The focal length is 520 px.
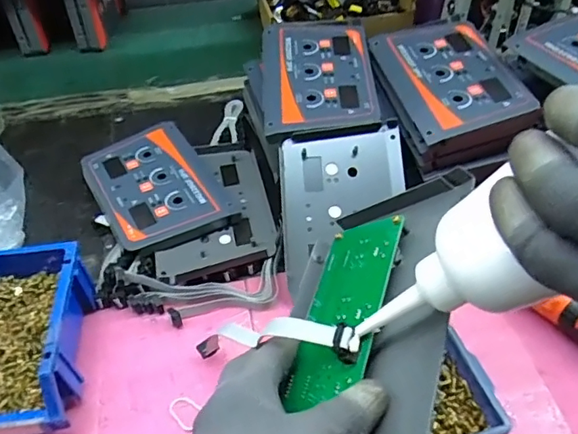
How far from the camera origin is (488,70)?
57.5cm

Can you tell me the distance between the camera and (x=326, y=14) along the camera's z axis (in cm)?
86.2

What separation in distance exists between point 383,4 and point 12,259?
0.661 m

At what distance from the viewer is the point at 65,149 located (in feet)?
2.329

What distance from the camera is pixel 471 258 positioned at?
0.236 metres

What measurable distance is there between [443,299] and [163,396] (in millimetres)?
311

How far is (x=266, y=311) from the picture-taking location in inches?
20.20

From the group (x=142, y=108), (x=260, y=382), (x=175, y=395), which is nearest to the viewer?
(x=260, y=382)

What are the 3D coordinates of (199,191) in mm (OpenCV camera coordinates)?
(-101, -29, 590)

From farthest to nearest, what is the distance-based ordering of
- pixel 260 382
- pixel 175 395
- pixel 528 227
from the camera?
pixel 175 395, pixel 260 382, pixel 528 227

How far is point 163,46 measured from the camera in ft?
3.132

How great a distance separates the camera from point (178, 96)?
77.4 centimetres

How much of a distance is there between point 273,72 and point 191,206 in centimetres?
18.6

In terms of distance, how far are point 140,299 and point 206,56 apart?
54.2 centimetres

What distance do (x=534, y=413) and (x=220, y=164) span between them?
0.424 m

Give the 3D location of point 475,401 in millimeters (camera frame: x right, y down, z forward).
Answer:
(148, 146, 416)

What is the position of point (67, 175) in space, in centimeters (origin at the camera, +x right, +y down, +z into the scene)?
(-28.6, -5.4, 67.3)

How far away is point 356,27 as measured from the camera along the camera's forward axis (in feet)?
2.161

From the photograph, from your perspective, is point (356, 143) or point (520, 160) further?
point (356, 143)

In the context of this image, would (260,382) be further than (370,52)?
No

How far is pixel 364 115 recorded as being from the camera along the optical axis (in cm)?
56.1

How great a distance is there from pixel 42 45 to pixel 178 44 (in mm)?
228
